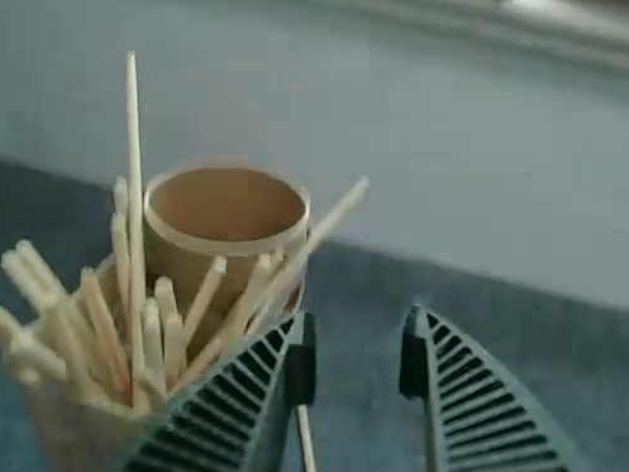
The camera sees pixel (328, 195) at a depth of 53.2 centimeters.
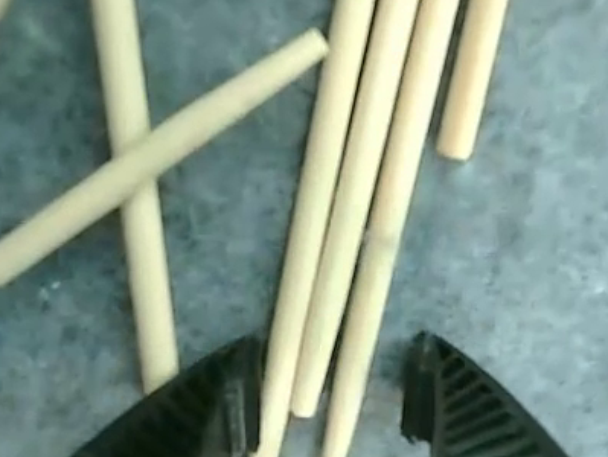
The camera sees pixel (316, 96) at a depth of 12.3 centimeters.
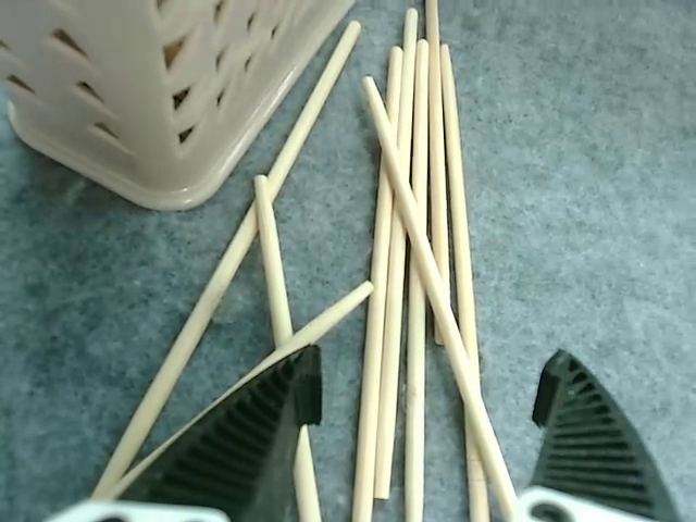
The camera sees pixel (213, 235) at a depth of 17.4 centimeters.
